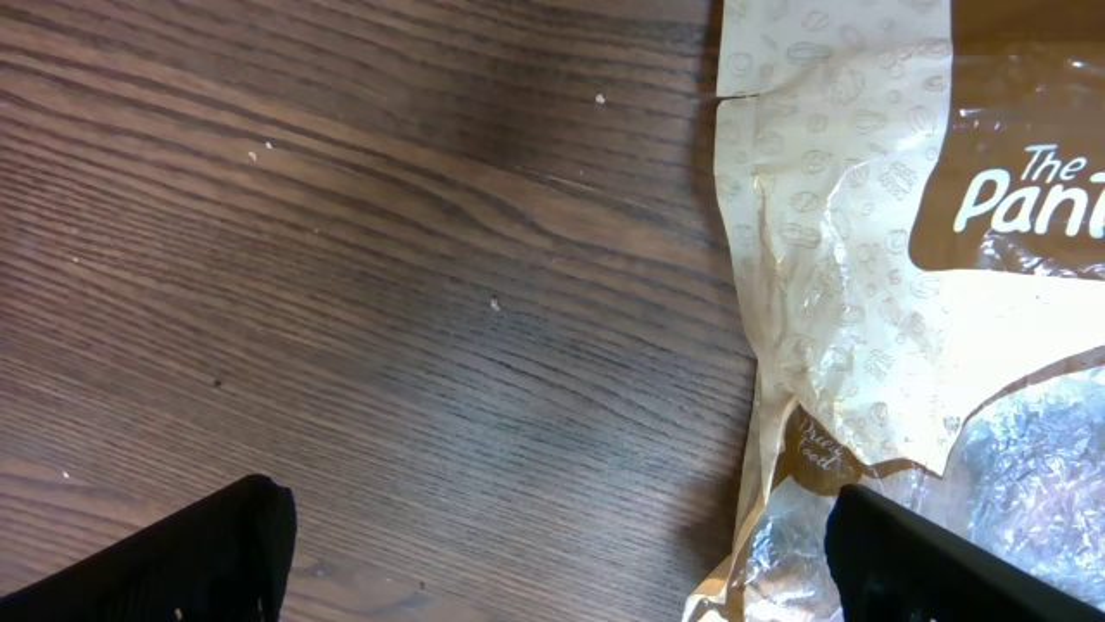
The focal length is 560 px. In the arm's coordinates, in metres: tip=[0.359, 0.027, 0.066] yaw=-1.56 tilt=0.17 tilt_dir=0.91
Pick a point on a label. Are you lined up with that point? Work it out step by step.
Label: pixel (1010, 216)
Where the gripper would land: (586, 342)
Error right in the picture ≈ 0.088 m
Error up in the picture ≈ 0.045 m
Picture right, in the arm's axes = (cos(yaw), sin(yaw)) = (cos(-1.56), sin(-1.56)) = (0.011, -1.000)
Picture up, in the arm's axes = (-sin(yaw), cos(yaw)) = (1.000, 0.011)
Move = error right × picture right + error up × picture up = 0.088 × (0.011, -1.000) + 0.045 × (1.000, 0.011) = (0.046, -0.088) m
Goal = tip + move = (0.359, 0.027) + (0.046, -0.088) = (0.405, -0.061) m
Length of the move = √(0.046² + (-0.088)²) = 0.099 m
Lined up (within 0.02 m)? 0.099 ≥ 0.02, so no
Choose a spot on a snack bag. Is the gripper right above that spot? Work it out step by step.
Snack bag: pixel (910, 163)
Where the gripper would land: (586, 342)
Error right in the picture ≈ 0.066 m
Error up in the picture ≈ 0.055 m
Picture right, in the arm's axes = (cos(yaw), sin(yaw)) = (cos(-1.56), sin(-1.56)) = (0.011, -1.000)
Picture up, in the arm's axes = (-sin(yaw), cos(yaw)) = (1.000, 0.011)
Move = error right × picture right + error up × picture up = 0.066 × (0.011, -1.000) + 0.055 × (1.000, 0.011) = (0.056, -0.065) m
Goal = tip + move = (0.359, 0.027) + (0.056, -0.065) = (0.415, -0.038) m
Length of the move = √(0.056² + (-0.065)²) = 0.086 m
Lined up (within 0.02 m)? 0.086 ≥ 0.02, so no
